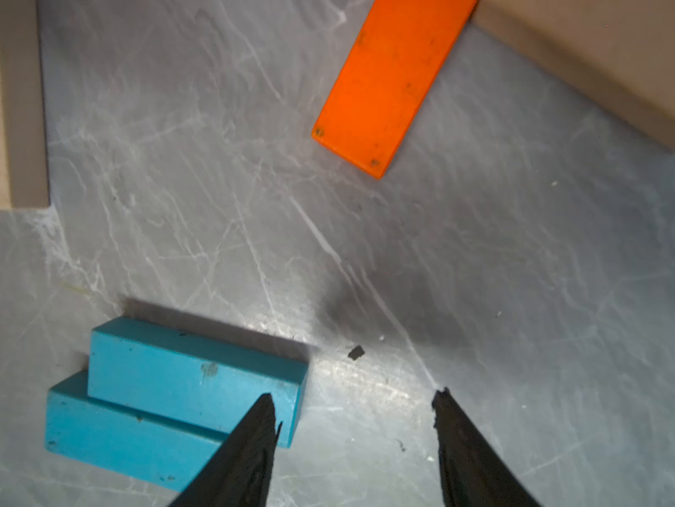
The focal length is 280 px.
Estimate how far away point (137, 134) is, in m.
0.118
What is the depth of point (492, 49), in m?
0.104
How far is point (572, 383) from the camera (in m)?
0.120
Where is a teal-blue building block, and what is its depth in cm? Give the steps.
Pixel: (186, 377)
Opposite edges: (90, 353), (300, 406)
Span in the image = sqrt((300 - 90)**2 + (406 - 353)**2) = 217 px
Actual span ~ 9.0 cm
Depth = focal length * actual span / span in the image = 280 * 9.0 / 217 = 11.6 cm
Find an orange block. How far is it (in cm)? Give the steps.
Pixel: (411, 30)
Opposite edges: (351, 48), (427, 89)
Span in the image = sqrt((427 - 351)**2 + (89 - 48)**2) = 86 px
Actual span ~ 2.8 cm
Depth = focal length * actual span / span in the image = 280 * 2.8 / 86 = 9.1 cm
